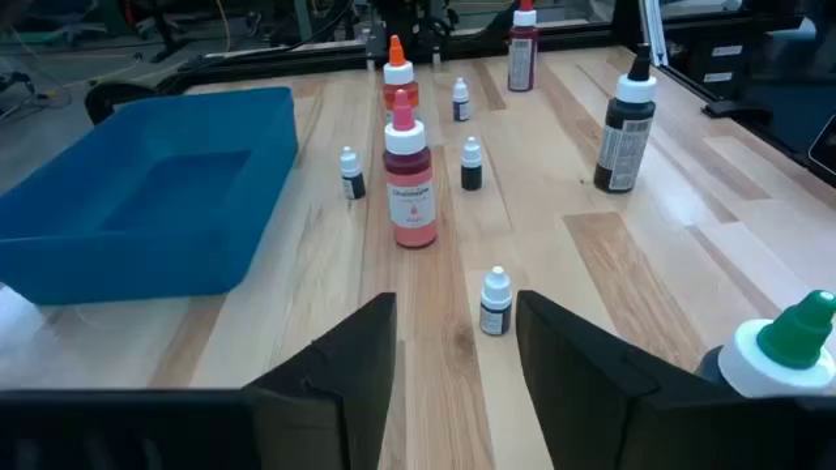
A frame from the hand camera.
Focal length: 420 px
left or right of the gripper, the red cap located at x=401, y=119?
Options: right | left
left

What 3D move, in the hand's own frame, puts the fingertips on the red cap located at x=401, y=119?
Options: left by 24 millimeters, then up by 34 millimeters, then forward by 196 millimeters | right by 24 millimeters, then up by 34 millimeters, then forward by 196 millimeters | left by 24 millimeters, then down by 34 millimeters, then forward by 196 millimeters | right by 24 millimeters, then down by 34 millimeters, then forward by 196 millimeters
left by 24 millimeters, then up by 34 millimeters, then forward by 196 millimeters

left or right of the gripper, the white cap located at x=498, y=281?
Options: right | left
right

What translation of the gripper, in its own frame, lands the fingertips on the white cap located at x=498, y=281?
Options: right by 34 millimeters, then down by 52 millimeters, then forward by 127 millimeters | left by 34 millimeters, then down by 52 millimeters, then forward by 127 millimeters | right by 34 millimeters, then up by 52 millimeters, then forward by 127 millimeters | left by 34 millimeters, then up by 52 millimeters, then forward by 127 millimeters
right by 34 millimeters, then down by 52 millimeters, then forward by 127 millimeters

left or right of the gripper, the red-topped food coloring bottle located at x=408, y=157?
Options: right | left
left

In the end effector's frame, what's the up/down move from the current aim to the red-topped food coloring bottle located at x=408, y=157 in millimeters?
up by 9 millimeters

